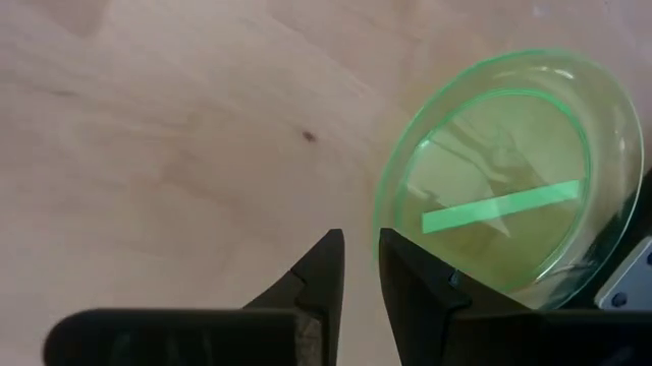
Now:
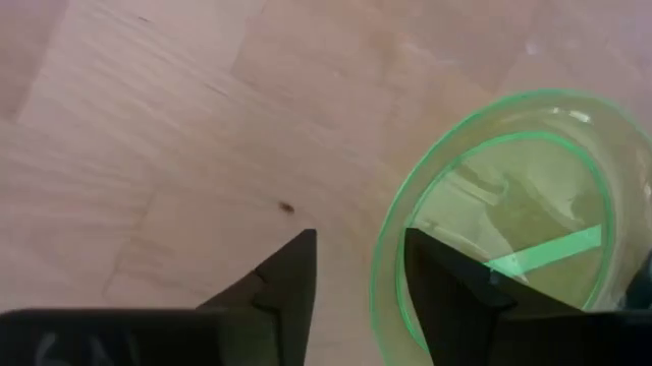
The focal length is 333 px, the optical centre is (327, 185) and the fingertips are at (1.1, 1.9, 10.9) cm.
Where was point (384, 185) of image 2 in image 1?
[393, 123]
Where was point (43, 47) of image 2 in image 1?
out of view
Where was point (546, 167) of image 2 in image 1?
[531, 121]
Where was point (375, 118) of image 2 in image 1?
[391, 61]
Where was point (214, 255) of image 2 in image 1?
[245, 174]
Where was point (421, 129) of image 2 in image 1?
[429, 75]
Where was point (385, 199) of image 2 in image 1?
[393, 135]
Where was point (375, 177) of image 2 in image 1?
[386, 115]
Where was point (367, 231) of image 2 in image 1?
[375, 164]
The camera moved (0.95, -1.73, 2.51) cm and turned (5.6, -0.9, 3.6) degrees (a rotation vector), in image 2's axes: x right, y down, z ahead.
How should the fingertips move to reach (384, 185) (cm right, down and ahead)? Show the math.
Match in image 1: (393, 123)
Lens distortion: small
With the camera's turn undone = (393, 123) rotated by (-5.6, 0.9, -3.6) degrees = (395, 152)
Parallax in y = 152 - 185 = -33 px
Pixels from centre = 152 - 185 = -33 px
Depth = (focal length · move down - pixels from centre · move ahead) / parallax = (333 · (-1.73) - (-33) · 2.51) / (-33) = (-576.09 - (-82.83)) / (-33) = -493.26 / (-33) = 14.9 cm
Right of the camera = (x - centre x) · depth / focal length = (384 - 327) · 14.9 / 333 = 2.6 cm
Down from the camera = (y - centre y) · depth / focal length = (185 - 185) · 14.9 / 333 = 0.0 cm
From the fingertips = (right, down, depth) - fingertips = (2.6, 0.0, 14.9) - (1.1, 1.9, 10.9) = (1.5, -1.9, 4.0) cm
If I closed now, would that point be between the fingertips? no
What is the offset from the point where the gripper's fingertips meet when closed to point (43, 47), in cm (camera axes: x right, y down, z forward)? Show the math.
Match in image 1: out of view, so can't triangulate
Estimated depth ≈ 11.3 cm
Right of the camera ≈ -9.8 cm
Down from the camera ≈ -4.8 cm
From the fingertips = (right, down, depth) - fingertips = (-9.8, -4.8, 11.3) - (1.1, 1.9, 10.9) = (-10.9, -6.7, 0.4) cm
If I closed now, would that point be between the fingertips? no
